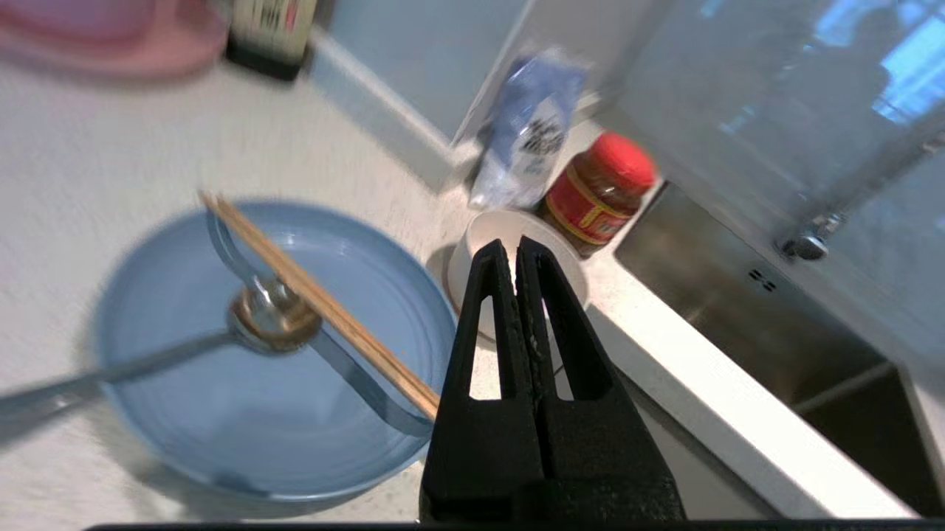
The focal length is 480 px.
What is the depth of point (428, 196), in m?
0.455
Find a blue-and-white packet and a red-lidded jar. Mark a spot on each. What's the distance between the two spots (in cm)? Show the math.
Blue-and-white packet: pixel (528, 136), depth: about 46.3 cm
Red-lidded jar: pixel (602, 188), depth: about 45.6 cm
Offset in the image plane: about 8.7 cm
Depth offset = 46.3 - 45.6 = 0.7 cm
Distance = sqrt(offset in the image plane^2 + depth offset^2) = sqrt(8.7^2 + 0.7^2) = 8.7 cm
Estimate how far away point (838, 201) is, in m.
0.905
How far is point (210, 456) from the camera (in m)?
0.226
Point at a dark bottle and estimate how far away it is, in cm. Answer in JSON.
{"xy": [269, 33], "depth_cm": 45.2}
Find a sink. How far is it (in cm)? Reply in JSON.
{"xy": [745, 295], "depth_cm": 88.7}
